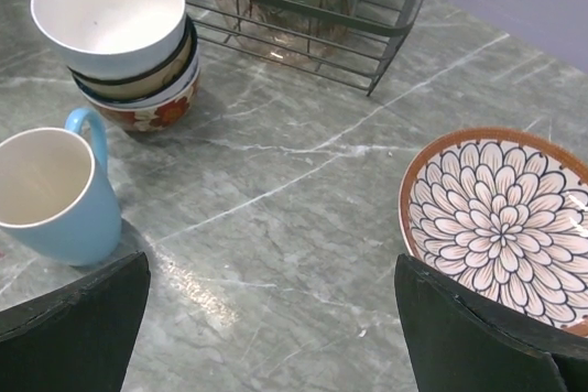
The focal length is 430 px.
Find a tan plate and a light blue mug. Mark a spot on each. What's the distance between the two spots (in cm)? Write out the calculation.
Tan plate: pixel (502, 210), depth ≈ 41.4 cm
Light blue mug: pixel (42, 186), depth ≈ 34.9 cm
Difference across the image ≈ 40.6 cm
Depth difference = 41.4 − 34.9 = 6.5 cm
Distance = √(difference across the image² + depth difference²) = √(40.6² + 6.5²) = 41.1 cm
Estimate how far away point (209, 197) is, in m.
0.41
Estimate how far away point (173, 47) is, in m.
0.35
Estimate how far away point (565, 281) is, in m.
0.38
